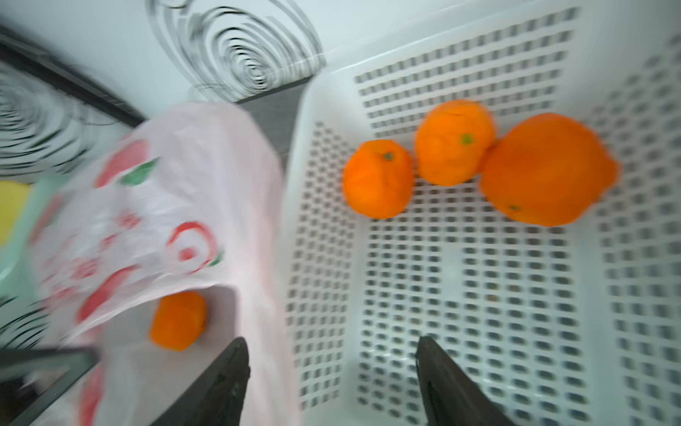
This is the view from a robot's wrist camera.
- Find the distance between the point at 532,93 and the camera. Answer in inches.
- ~8.5 inches
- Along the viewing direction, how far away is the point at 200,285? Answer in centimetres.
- ~19.0 centimetres
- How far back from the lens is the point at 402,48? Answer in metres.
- ~0.209 metres
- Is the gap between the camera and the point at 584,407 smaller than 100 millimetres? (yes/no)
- no
